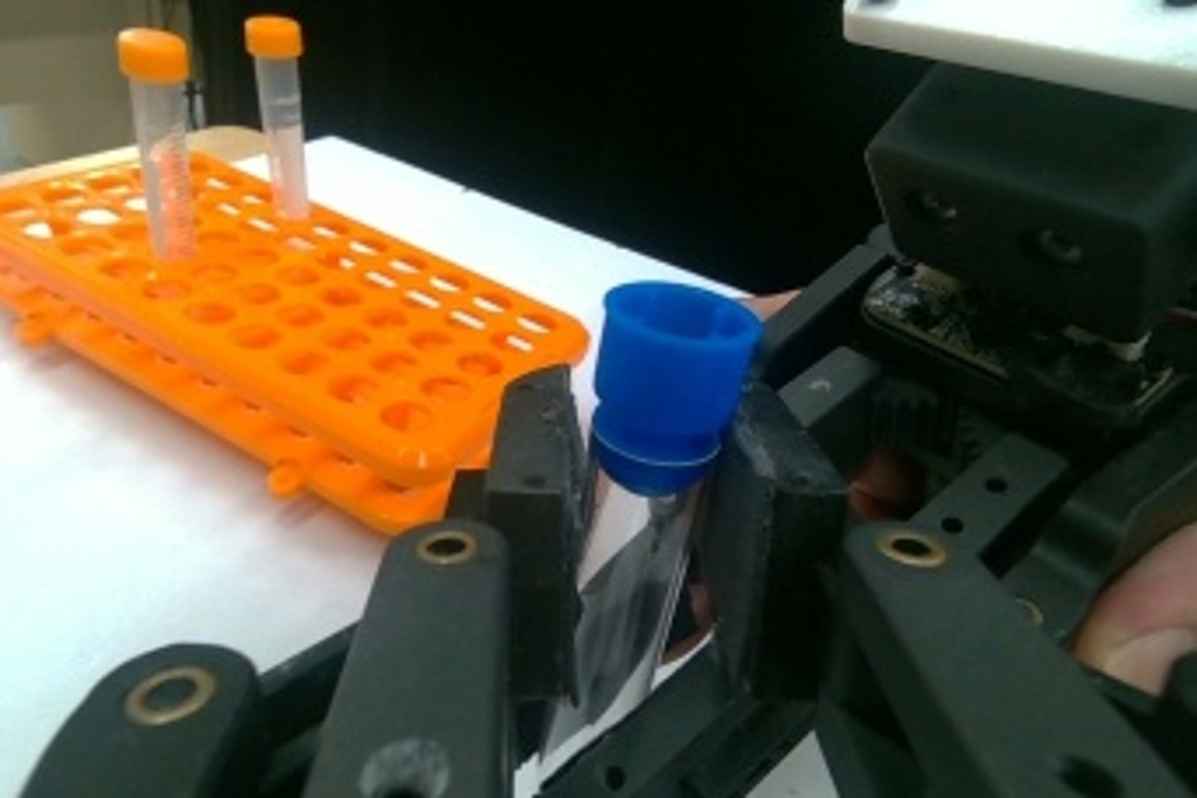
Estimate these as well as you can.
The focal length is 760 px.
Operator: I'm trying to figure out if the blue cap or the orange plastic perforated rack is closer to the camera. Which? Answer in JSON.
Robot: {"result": "blue cap"}
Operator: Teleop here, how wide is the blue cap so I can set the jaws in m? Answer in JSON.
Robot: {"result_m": 0.015}
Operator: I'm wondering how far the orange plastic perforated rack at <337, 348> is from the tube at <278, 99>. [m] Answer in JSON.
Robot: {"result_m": 0.117}
